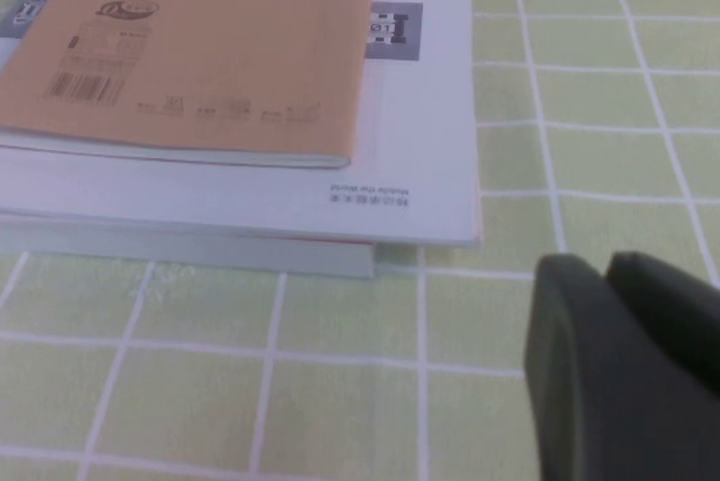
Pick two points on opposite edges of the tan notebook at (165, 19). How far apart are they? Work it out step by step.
Physical span ≈ 13.9 cm
Endpoints: (40, 14), (367, 29)
Apparent span = √((367 − 40)² + (29 − 14)²) = 327 px
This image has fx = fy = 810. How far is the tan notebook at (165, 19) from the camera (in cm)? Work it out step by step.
Distance from the camera = focal length × physical span ÷ apparent span = 810 × 13.9 ÷ 327 = 34.4 cm
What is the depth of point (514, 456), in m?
0.222
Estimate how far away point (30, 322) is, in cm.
26.5
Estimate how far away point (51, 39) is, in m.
0.331
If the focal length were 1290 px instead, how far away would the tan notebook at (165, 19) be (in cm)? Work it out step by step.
Distance from the camera = focal length × physical span ÷ apparent span = 1290 × 13.9 ÷ 327 = 54.8 cm
